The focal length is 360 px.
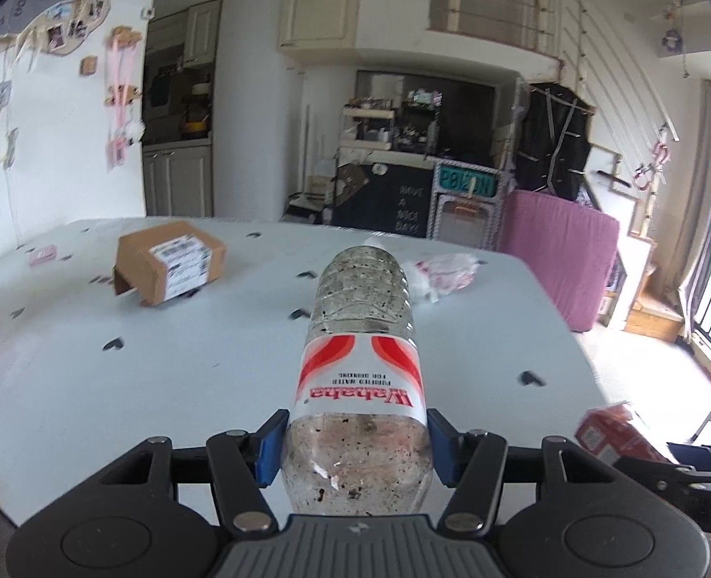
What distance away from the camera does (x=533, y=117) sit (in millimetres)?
1704

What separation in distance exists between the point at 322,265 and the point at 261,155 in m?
1.892

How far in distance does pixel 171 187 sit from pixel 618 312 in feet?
11.059

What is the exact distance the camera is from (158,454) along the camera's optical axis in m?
0.079

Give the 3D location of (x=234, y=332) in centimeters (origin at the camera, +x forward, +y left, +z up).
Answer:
(36.4, 12.8, -4.4)

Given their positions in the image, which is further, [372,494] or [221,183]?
[221,183]

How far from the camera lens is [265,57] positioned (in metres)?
1.866

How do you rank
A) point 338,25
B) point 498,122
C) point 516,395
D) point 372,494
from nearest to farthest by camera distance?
point 372,494
point 516,395
point 338,25
point 498,122

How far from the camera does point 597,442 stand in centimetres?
16.8

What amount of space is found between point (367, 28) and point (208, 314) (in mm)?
2049

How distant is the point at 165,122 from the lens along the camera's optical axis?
8.250ft

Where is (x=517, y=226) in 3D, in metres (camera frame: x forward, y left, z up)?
(1.834, -0.892, 0.369)

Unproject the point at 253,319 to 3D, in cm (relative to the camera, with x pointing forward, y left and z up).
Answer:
(38.9, 11.4, -3.3)

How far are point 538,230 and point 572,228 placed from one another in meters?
0.223

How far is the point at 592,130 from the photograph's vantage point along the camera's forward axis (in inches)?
65.59

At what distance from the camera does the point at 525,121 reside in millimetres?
1727

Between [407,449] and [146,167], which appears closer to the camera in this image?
[407,449]

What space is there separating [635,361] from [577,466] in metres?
2.428

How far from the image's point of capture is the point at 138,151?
1.110 m

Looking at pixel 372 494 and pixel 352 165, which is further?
pixel 352 165

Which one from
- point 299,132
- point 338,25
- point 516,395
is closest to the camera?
point 516,395

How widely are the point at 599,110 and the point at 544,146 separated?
50.3 cm

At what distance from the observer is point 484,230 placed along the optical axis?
2.080m
